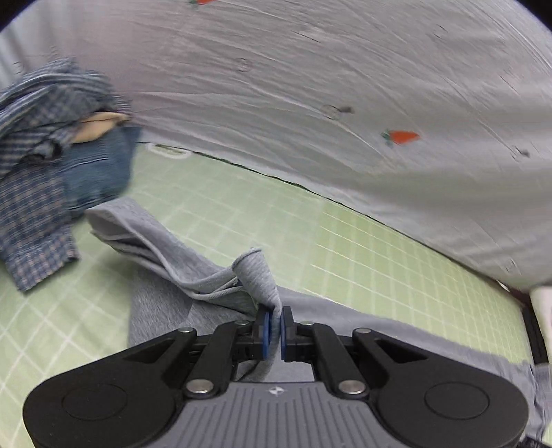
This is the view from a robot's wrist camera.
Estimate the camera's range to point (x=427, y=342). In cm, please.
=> 29.6 centimeters.
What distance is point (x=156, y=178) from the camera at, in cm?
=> 38.9 centimeters.
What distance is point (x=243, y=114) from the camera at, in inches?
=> 17.2 inches.
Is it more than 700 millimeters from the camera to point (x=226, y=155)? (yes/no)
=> No.
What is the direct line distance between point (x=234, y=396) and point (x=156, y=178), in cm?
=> 41.5 centimeters.
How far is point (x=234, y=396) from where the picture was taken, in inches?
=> 2.2 inches.
